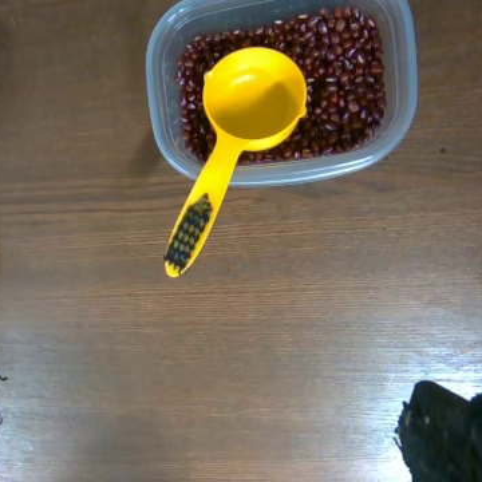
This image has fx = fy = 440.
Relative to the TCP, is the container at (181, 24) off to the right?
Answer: nope
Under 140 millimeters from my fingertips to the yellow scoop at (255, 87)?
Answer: nope
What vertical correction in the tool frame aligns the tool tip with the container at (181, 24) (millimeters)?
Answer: In the gripper frame, the vertical correction needed to align with the container at (181, 24) is 82 millimeters up.
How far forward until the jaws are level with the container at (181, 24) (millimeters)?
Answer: Only counting the approach direction, the container at (181, 24) is forward of the fingertip plane by 233 millimeters.
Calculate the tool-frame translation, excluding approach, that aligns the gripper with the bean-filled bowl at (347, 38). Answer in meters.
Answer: The in-plane displacement from the gripper axis to the bean-filled bowl at (347, 38) amounts to 0.091 meters right and 0.074 meters up.
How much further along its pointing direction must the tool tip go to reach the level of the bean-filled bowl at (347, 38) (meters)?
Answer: The forward offset of the bean-filled bowl at (347, 38) from the gripper's fingertips along the gripper's pointing direction is 0.235 meters.
